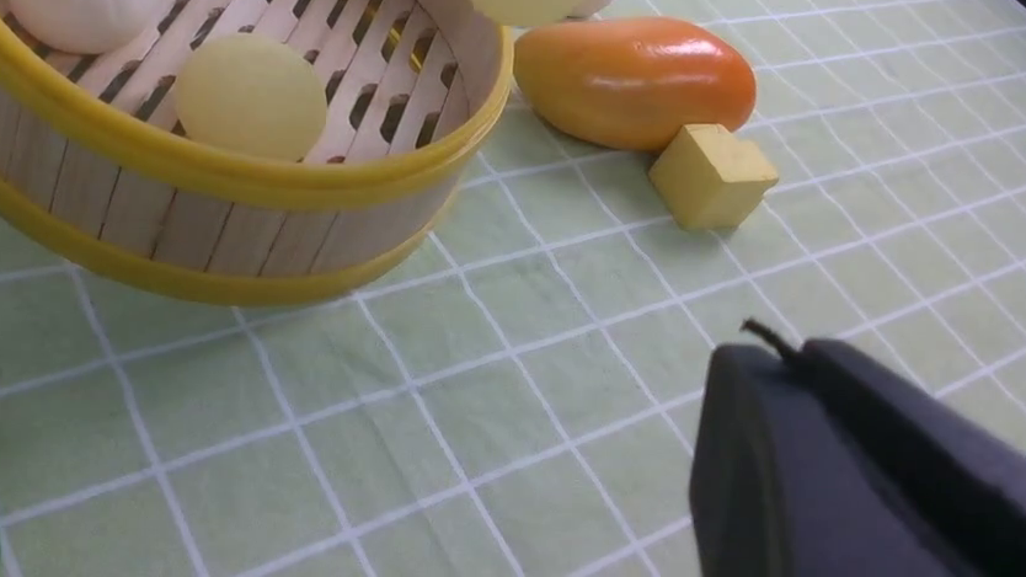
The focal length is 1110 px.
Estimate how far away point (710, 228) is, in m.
0.524
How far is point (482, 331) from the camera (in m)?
0.422
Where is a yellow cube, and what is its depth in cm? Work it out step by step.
Location: (715, 175)
Endpoints: (673, 140), (748, 215)
Span in the image = sqrt((748 - 673)**2 + (215 - 140)**2) = 106 px
Real span ~ 5.1 cm
Depth = focal length * real span / span in the image = 1110 * 5.1 / 106 = 53.4 cm
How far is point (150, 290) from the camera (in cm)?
37.8
